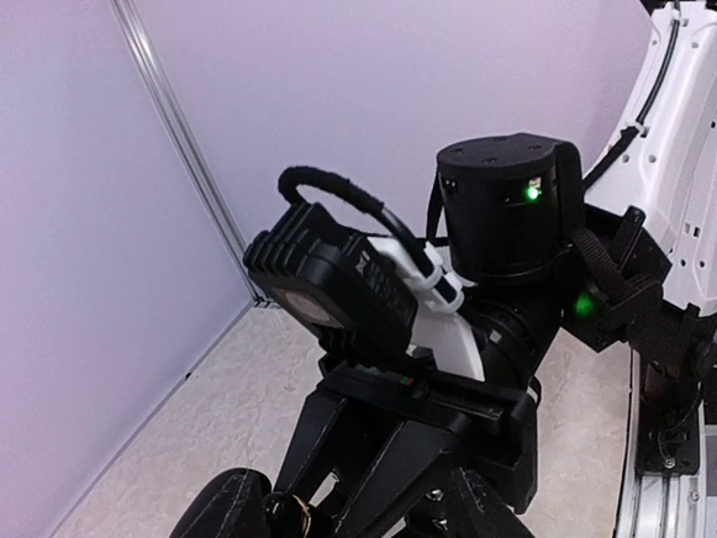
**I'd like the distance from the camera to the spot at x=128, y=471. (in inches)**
22.6

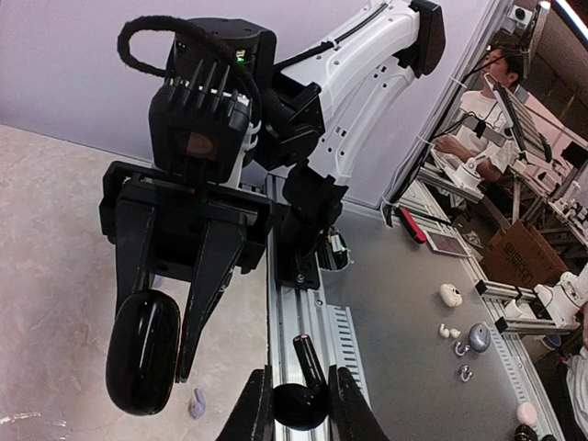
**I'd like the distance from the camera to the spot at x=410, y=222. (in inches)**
29.3

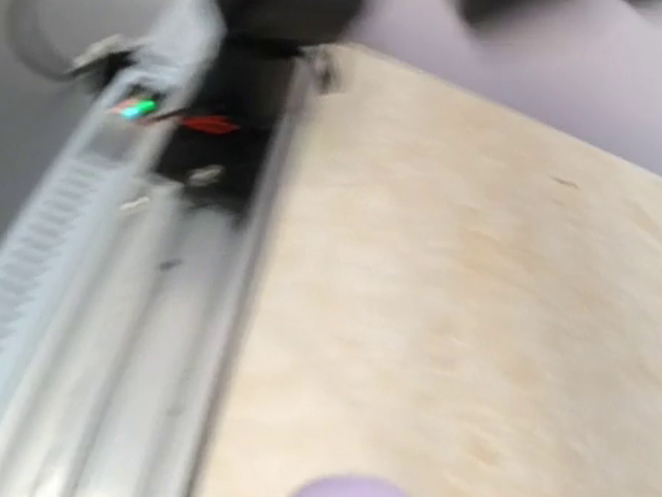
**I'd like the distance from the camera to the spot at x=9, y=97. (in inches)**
17.9

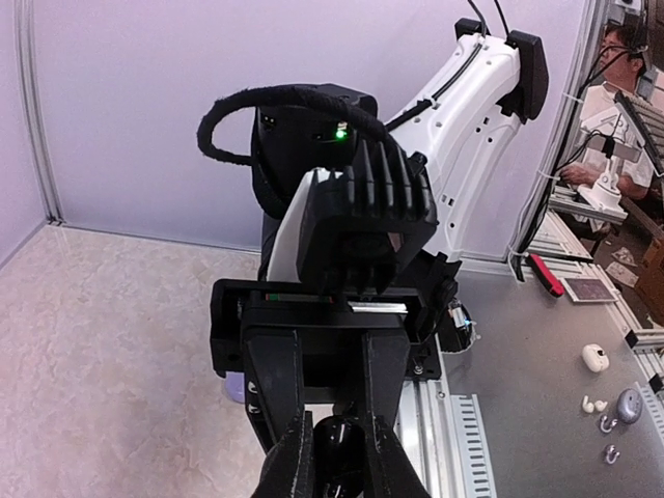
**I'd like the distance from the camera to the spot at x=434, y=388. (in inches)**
17.5

